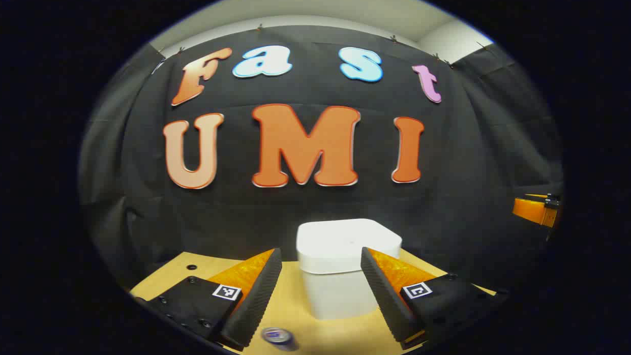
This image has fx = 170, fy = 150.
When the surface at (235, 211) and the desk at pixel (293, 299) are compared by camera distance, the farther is the surface at (235, 211).
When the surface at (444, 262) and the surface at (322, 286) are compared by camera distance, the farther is the surface at (444, 262).
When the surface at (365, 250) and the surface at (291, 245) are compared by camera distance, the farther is the surface at (291, 245).
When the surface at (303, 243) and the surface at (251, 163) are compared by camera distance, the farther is the surface at (251, 163).
